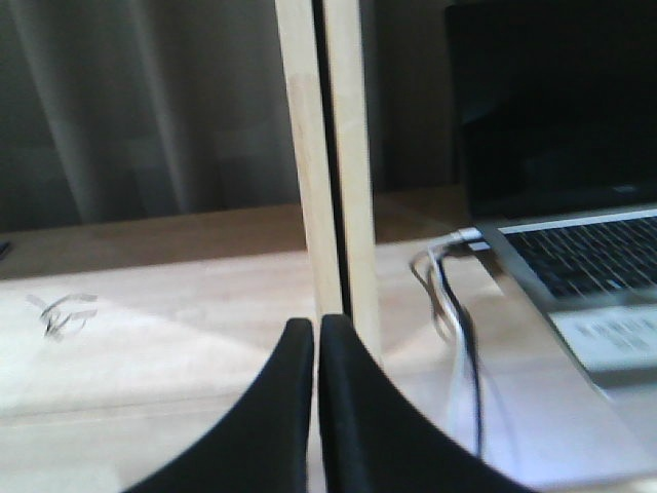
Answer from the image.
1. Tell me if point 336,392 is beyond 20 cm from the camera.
no
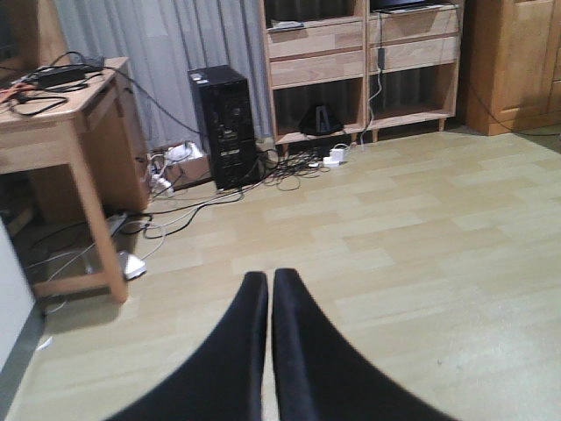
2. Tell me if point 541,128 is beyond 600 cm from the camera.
no
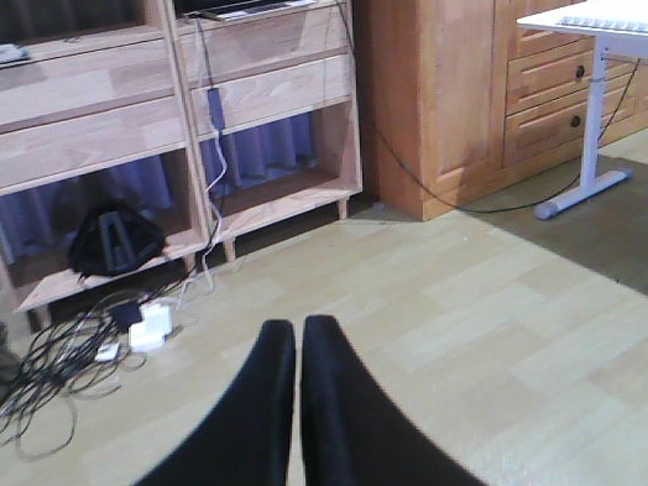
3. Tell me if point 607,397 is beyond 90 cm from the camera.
yes
